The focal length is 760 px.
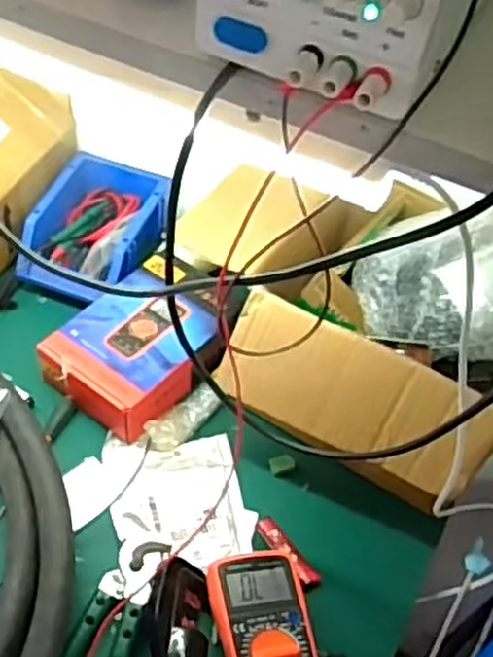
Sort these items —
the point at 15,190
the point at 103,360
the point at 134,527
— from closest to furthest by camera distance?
the point at 134,527 < the point at 103,360 < the point at 15,190

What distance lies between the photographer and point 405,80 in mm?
425

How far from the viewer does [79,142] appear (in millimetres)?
963

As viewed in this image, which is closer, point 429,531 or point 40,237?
point 429,531

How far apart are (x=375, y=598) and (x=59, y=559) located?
29.4cm

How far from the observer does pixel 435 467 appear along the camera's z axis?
0.678m

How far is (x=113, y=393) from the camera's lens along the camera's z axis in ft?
2.472

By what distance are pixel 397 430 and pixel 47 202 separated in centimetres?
48.8

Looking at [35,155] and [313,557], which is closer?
[313,557]

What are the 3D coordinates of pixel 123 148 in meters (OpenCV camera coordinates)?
(-0.151, -0.213, 0.962)

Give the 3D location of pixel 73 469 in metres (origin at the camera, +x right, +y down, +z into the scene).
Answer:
(-0.177, 0.144, 0.756)

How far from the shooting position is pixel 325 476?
784 mm

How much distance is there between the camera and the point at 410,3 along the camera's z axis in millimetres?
394

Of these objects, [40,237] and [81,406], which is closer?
[81,406]

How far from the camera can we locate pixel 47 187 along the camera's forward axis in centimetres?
92.3

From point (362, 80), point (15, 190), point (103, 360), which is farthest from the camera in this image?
point (15, 190)

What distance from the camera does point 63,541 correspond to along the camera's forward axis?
65.0 centimetres

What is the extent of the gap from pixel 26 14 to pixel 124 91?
430 millimetres

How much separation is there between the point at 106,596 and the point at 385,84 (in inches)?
18.49

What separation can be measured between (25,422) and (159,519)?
164mm

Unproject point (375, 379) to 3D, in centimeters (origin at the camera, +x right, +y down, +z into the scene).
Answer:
(11.0, 4.6, 67.5)

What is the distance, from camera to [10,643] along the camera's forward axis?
1.966 ft

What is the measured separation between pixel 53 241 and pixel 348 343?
16.32 inches
